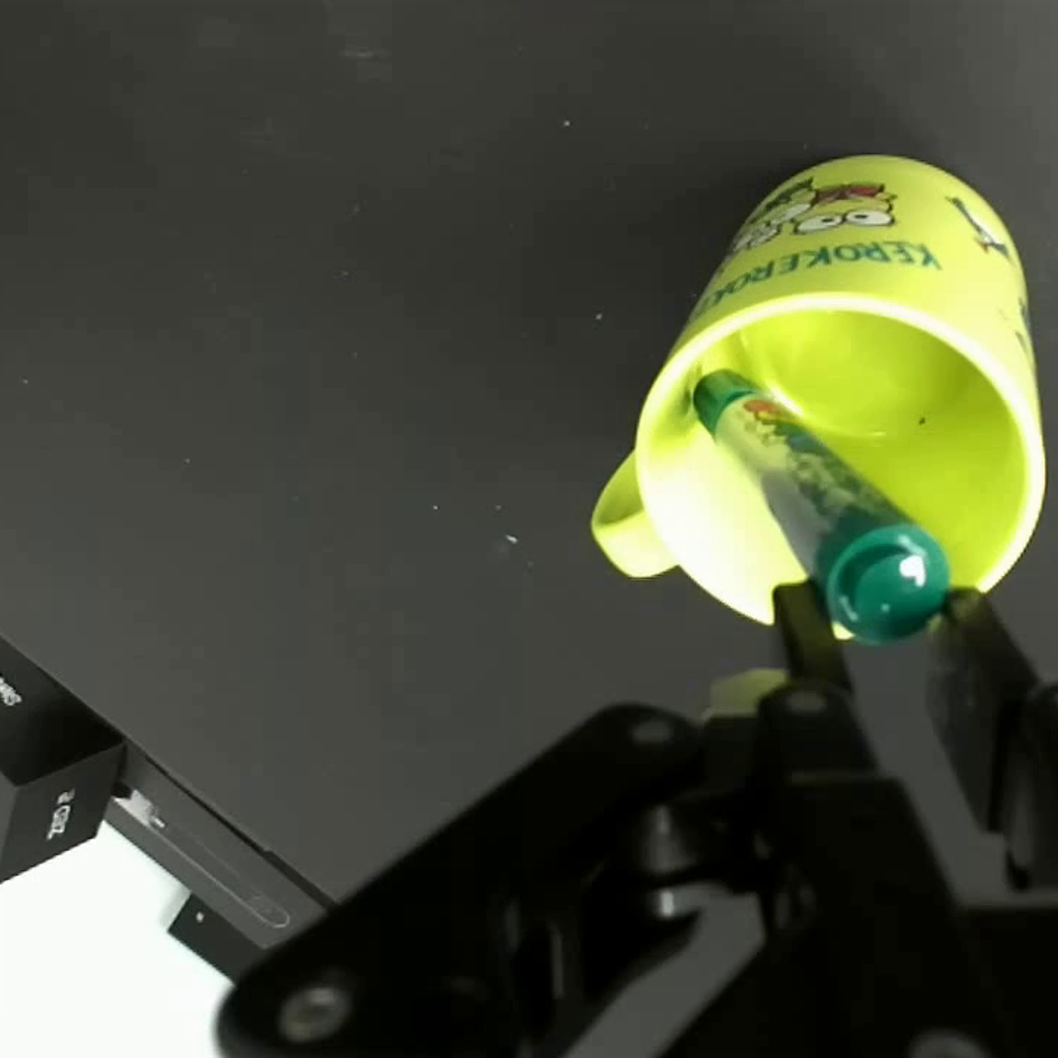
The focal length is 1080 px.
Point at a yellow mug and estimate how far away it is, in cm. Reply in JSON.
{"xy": [904, 354], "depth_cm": 29.2}
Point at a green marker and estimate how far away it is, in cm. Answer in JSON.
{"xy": [872, 556], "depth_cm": 16.2}
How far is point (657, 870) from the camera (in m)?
0.12
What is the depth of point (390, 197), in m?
0.32
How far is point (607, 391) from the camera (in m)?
0.34
